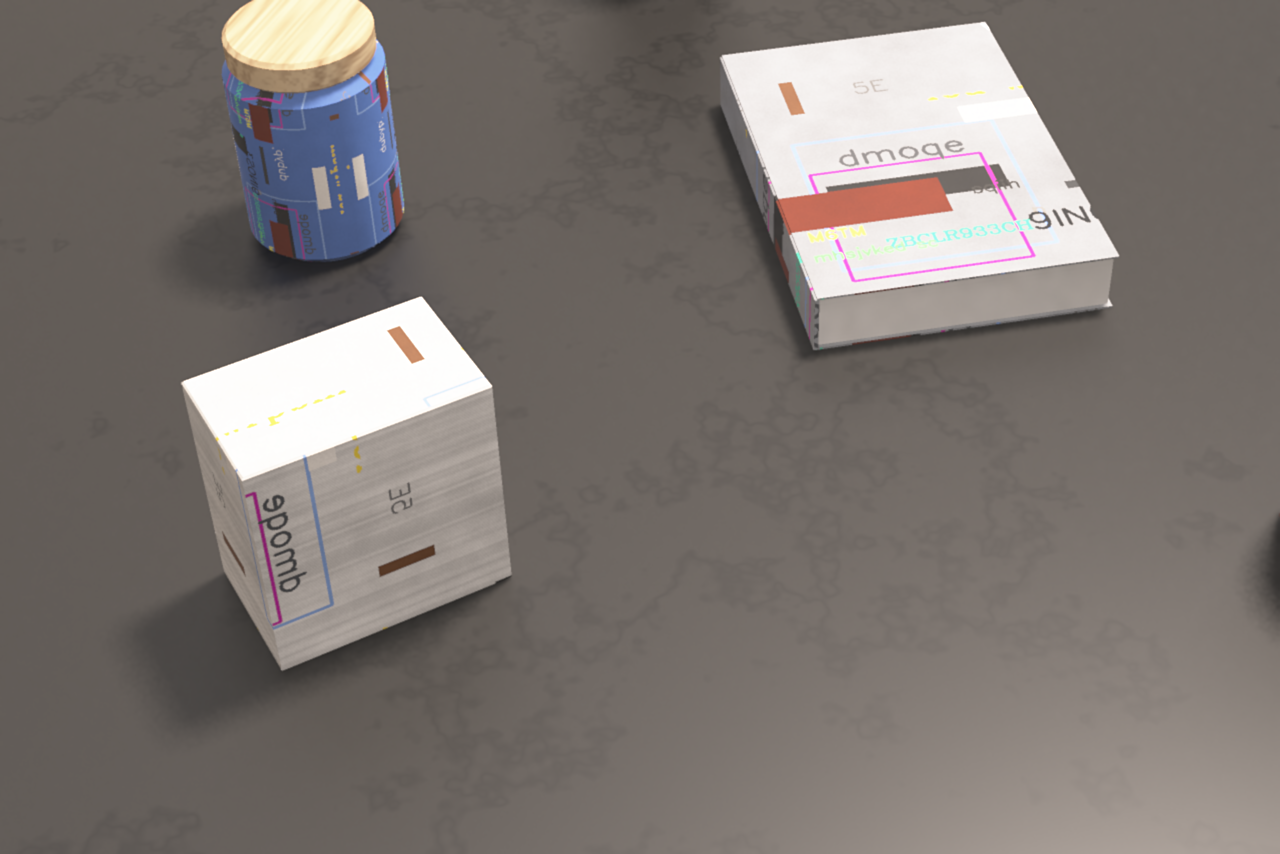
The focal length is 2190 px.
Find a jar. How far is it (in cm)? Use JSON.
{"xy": [312, 127], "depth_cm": 94.6}
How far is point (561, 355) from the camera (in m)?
0.946
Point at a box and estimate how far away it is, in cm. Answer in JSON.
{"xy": [352, 479], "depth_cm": 77.5}
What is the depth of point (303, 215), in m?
0.977
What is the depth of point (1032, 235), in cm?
95.2
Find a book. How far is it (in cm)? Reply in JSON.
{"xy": [911, 186], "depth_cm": 98.2}
